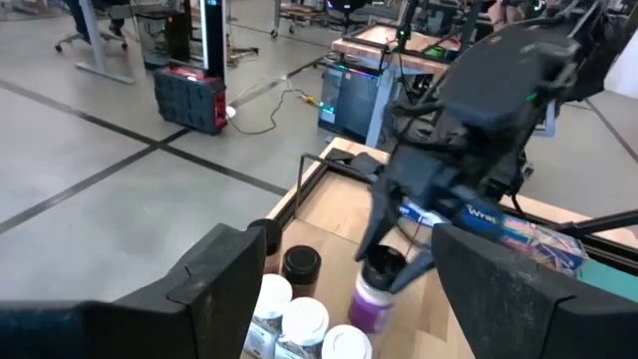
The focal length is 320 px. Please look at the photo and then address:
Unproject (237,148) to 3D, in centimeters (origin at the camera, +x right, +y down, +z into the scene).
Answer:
(-64.0, -26.2, 248.4)

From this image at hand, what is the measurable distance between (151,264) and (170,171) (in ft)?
2.595

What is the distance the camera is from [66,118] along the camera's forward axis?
8.116 ft

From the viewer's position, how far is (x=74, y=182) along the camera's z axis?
1.904m

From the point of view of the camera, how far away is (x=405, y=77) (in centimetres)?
222.9

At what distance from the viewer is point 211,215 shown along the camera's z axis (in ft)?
6.021

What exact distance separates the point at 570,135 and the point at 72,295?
174.18 inches

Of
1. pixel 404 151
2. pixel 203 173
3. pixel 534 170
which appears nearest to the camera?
pixel 404 151

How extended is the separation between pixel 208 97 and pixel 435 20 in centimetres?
217.0

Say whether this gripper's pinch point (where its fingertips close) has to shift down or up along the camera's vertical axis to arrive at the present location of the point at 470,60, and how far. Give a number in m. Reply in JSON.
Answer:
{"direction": "up", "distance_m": 0.111}

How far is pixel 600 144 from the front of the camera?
3.360 metres

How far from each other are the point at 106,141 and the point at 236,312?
2714 millimetres

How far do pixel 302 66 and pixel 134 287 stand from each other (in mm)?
3676

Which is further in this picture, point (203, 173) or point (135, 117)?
point (135, 117)

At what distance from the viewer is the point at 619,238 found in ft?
2.346

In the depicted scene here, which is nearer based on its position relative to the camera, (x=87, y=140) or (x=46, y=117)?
(x=87, y=140)

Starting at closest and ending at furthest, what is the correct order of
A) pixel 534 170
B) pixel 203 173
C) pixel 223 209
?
pixel 223 209, pixel 203 173, pixel 534 170

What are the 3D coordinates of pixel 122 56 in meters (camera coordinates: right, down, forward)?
(-2.313, -1.463, 3.718)

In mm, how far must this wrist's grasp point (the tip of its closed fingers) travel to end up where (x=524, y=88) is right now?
192

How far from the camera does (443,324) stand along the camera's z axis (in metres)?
0.500

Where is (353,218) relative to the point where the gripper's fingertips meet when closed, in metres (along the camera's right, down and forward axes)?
(0.058, 0.058, 0.570)

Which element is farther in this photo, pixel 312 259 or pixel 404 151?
pixel 312 259

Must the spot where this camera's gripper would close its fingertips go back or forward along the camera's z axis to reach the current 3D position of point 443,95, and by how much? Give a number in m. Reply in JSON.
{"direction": "forward", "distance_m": 0.133}

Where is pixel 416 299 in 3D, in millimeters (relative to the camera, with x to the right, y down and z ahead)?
(157, 194, 532)

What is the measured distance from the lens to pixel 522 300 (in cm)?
6.5

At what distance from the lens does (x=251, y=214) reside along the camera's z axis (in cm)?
188.5

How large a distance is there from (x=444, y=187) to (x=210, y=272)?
0.742 feet
